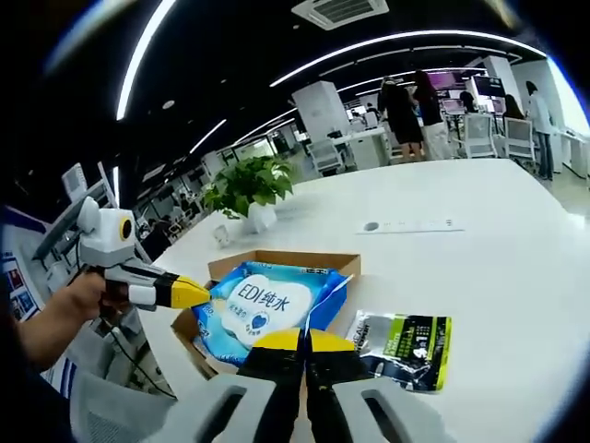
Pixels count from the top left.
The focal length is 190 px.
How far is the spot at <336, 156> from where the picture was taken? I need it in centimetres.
306 centimetres
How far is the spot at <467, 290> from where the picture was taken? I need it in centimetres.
23 centimetres
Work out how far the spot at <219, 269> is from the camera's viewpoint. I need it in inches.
17 inches
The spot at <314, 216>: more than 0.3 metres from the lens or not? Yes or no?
yes
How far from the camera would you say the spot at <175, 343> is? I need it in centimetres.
38 centimetres
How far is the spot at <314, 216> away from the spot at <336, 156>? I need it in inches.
107 inches
